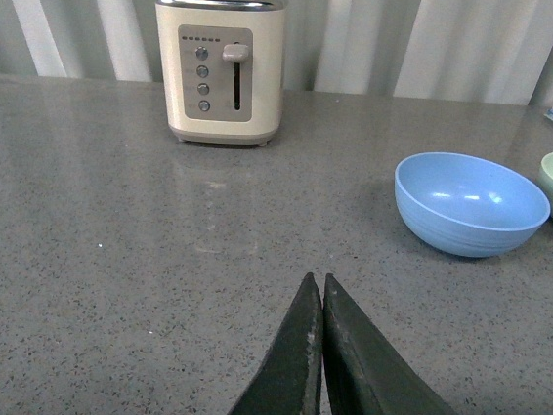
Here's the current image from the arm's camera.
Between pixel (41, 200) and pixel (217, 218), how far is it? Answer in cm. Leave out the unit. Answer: 18.7
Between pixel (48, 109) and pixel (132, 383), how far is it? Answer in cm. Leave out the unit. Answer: 53.5
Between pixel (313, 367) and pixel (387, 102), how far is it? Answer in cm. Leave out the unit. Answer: 72.2
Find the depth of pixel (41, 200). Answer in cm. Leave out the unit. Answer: 40.4
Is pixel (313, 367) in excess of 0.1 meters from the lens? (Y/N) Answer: N
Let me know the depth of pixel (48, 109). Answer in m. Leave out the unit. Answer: 0.617
